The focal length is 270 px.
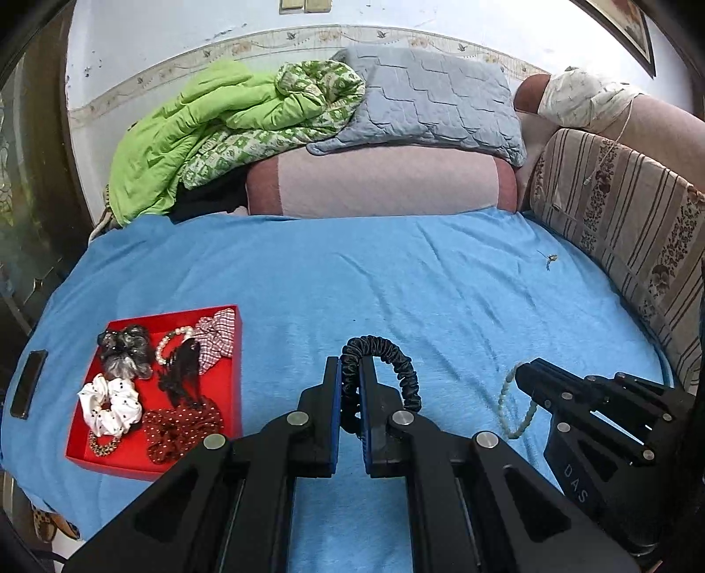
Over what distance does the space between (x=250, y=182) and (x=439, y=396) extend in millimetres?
668

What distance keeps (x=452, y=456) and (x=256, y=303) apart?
0.38 metres

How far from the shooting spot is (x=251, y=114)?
21.85 inches

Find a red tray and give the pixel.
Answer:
(229, 396)

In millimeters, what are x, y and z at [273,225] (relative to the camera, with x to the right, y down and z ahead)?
(-186, -166, 620)

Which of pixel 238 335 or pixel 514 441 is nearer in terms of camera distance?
pixel 514 441

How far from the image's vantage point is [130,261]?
0.48 metres

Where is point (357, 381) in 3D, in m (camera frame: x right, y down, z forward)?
(0.003, 0.037, 0.113)

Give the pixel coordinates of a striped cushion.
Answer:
(626, 229)

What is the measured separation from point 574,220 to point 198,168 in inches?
40.42

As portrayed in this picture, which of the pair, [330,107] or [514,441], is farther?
[330,107]

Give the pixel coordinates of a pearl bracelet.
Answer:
[169,342]

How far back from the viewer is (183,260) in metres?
0.49

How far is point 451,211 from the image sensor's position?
69.8 cm

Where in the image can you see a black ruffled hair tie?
(399, 367)

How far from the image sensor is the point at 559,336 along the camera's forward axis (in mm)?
335

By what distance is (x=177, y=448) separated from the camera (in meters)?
0.19

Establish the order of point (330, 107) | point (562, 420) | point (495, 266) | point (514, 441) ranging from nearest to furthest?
point (562, 420) → point (514, 441) → point (495, 266) → point (330, 107)

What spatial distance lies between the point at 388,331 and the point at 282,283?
0.20 meters

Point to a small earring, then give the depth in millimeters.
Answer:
[550,259], 500 millimeters

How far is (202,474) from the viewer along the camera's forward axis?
5.1 cm

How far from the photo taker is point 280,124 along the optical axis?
56.4cm

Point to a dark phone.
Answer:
(27, 383)
